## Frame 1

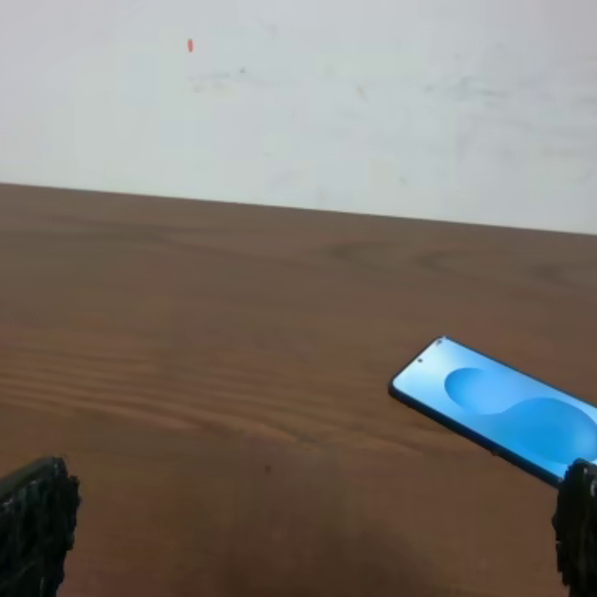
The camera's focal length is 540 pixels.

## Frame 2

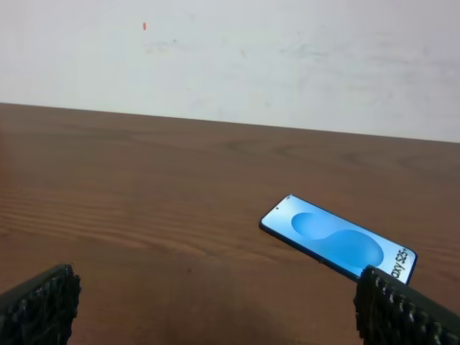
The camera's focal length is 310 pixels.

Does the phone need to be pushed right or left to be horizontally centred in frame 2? left
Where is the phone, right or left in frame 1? right
